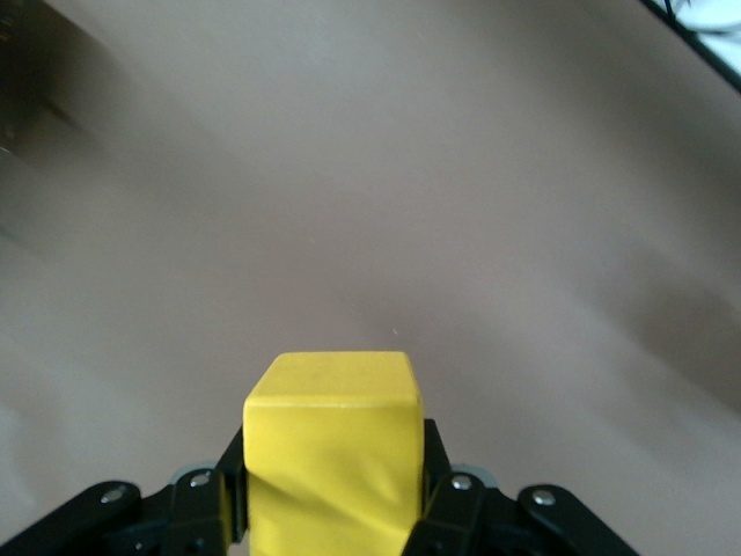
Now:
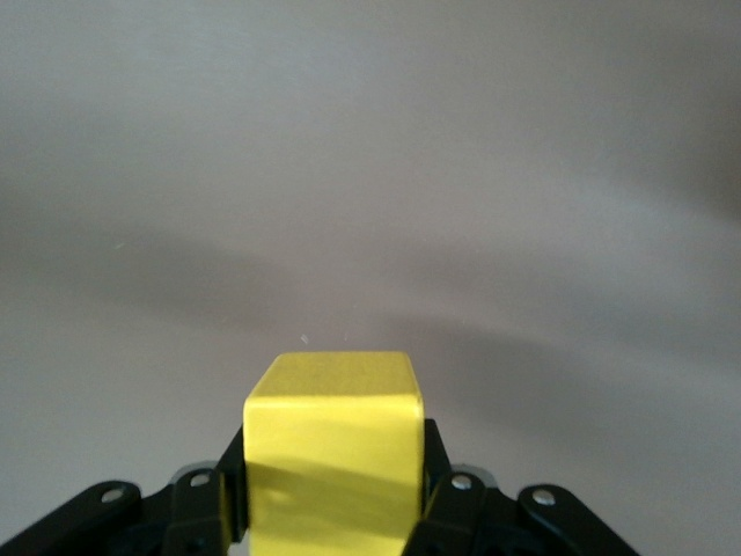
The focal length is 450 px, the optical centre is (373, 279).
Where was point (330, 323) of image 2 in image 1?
[416, 327]
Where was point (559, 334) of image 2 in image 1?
[539, 376]
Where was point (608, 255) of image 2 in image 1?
[580, 342]
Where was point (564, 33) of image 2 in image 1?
[597, 222]
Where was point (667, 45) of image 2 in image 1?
[644, 248]
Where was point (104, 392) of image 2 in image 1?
[260, 320]
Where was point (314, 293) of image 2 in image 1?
[414, 307]
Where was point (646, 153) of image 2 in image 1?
[617, 296]
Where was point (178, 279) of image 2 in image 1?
[339, 271]
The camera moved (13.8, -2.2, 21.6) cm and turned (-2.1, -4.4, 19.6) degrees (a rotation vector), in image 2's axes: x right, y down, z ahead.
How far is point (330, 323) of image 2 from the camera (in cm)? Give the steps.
In image 1: (416, 327)
Lens distortion: small
With the camera's turn undone = (416, 327) rotated by (2.1, 4.4, -19.6) degrees = (461, 288)
Parallax in x = 461 - 330 = 131 px
Pixels from centre = 461 - 373 = 88 px
Depth = (focal length * move right - pixels from centre * move ahead) / parallax = (450 * 13.8 - 88 * 21.6) / 131 = (6210 - 1900.8) / 131 = 4309.2 / 131 = 32.9 cm
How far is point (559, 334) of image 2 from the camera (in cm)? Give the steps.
In image 1: (539, 376)
Lens distortion: small
With the camera's turn undone = (539, 376) rotated by (2.1, 4.4, -19.6) degrees = (599, 293)
Parallax in y = 293 - 334 = -41 px
Pixels from centre = 293 - 279 = 14 px
Depth = (focal length * move down - pixels from centre * move ahead) / parallax = (450 * (-2.2) - 14 * 21.6) / (-41) = (-990 - 302.4) / (-41) = -1292.4 / (-41) = 31.5 cm
